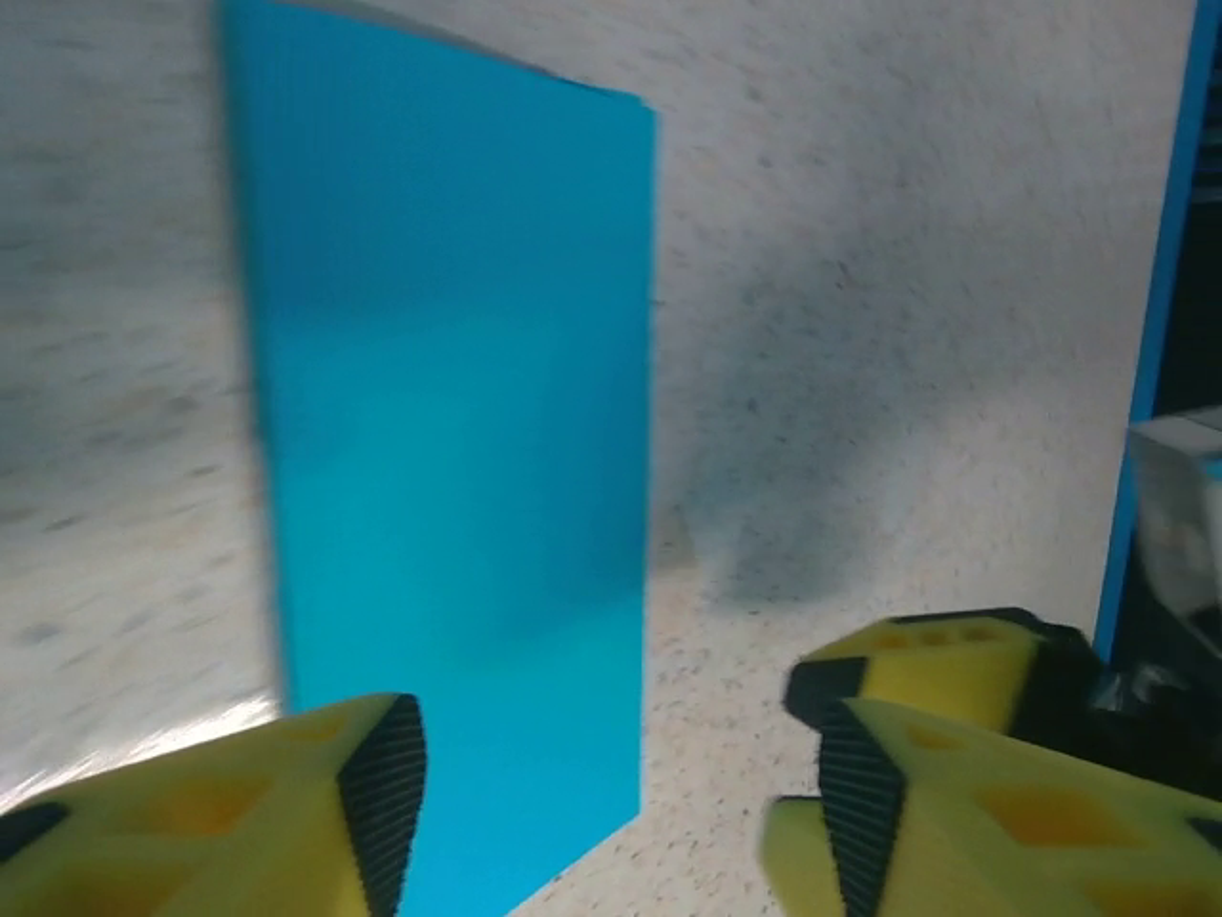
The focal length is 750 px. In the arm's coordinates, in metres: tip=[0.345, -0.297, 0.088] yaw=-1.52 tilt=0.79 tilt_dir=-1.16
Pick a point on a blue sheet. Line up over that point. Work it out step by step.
Blue sheet: pixel (447, 201)
Spot straight below the gripper: (364, 569)
Offset right in the picture ≈ 0.022 m
Offset up in the picture ≈ 0.071 m
Picture right, in the arm's axes = (cos(yaw), sin(yaw)) = (cos(-1.52), sin(-1.52)) = (0.051, -0.999)
Picture up, in the arm's axes = (-sin(yaw), cos(yaw)) = (0.999, 0.051)
Move = offset right × picture right + offset up × picture up = 0.022 × (0.051, -0.999) + 0.071 × (0.999, 0.051) = (0.072, -0.018) m
Target = tip + move = (0.345, -0.297) + (0.072, -0.018) = (0.417, -0.315) m
Length of the move = √(0.072² + (-0.018)²) = 0.074 m
Already lined up (within 0.02 m)? 0.074 ≥ 0.02, so no
